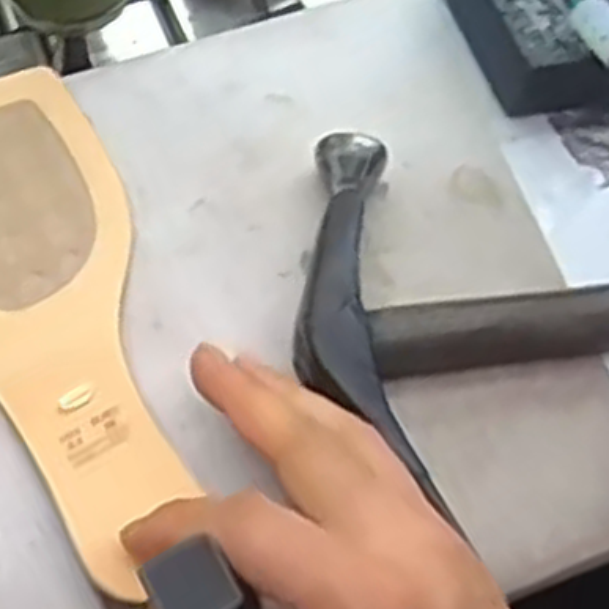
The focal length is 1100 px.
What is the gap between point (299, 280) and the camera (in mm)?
422

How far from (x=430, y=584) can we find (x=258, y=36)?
0.254 m

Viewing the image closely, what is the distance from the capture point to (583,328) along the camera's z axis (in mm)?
420

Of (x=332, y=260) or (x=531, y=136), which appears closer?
(x=332, y=260)

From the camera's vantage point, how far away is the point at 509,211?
45.4 cm

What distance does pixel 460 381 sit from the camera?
0.421m

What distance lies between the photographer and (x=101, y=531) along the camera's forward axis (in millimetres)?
364

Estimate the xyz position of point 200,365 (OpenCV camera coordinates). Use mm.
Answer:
(-35, 20, 374)

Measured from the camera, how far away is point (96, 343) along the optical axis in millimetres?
396

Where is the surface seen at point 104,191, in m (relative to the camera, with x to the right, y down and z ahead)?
(-0.079, -0.045, 0.428)

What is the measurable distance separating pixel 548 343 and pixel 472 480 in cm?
5.7

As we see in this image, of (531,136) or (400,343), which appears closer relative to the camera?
(400,343)

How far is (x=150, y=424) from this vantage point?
1.255ft

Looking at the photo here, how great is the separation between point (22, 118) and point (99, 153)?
0.035 meters

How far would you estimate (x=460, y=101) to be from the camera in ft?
1.561

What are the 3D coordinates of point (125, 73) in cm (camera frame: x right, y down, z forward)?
(-7.6, -9.9, 45.9)

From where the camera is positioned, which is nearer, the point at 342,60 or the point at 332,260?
the point at 332,260

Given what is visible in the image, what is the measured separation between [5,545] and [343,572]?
0.123 m

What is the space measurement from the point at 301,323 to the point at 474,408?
0.232 feet

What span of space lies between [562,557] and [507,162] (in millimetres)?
157

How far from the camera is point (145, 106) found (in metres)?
0.450
